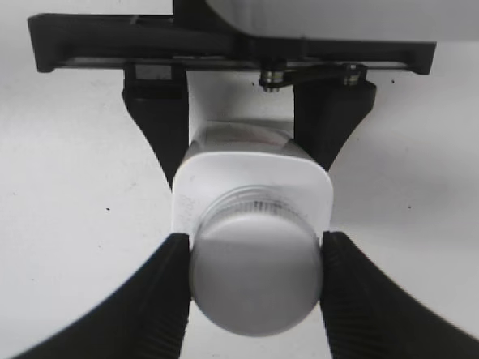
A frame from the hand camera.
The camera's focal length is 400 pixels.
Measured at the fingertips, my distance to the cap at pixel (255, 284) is 0.9 centimeters.
